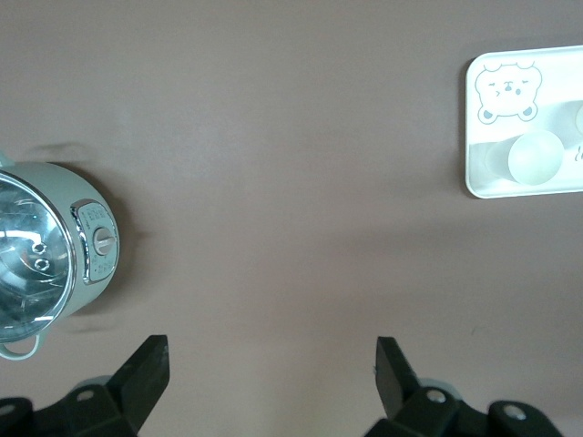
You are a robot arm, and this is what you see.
the cup at (536, 157) further from lens than the surface at (352, 317)
(Y/N)
Answer: N
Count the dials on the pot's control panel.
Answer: One dial
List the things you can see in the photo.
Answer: There is a pale electric pot with a clear lid, a white tray with a bear drawing, white cups on the tray, and two black gripper fingers.
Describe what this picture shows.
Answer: A robot gripper hovers over a plain grey-beige surface with a pale electric pot on the left and a white tray holding cups at the upper right.
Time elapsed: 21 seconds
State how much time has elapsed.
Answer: The time elapsed is 21 seconds.
